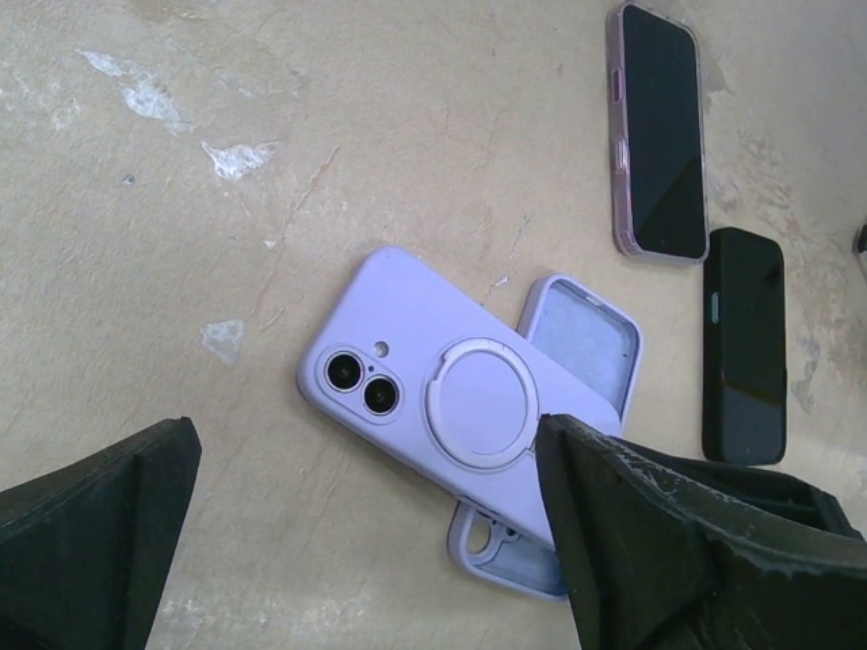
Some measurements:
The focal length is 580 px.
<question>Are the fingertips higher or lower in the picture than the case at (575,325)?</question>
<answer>In the picture, the fingertips appear lower than the case at (575,325).</answer>
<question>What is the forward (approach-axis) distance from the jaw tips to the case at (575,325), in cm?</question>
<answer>Around 12.5 cm forward.</answer>
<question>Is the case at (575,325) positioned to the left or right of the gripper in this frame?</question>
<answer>I'd say right.</answer>
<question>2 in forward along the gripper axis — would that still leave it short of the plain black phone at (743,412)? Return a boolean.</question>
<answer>true</answer>
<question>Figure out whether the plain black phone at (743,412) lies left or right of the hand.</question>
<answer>That's right.</answer>
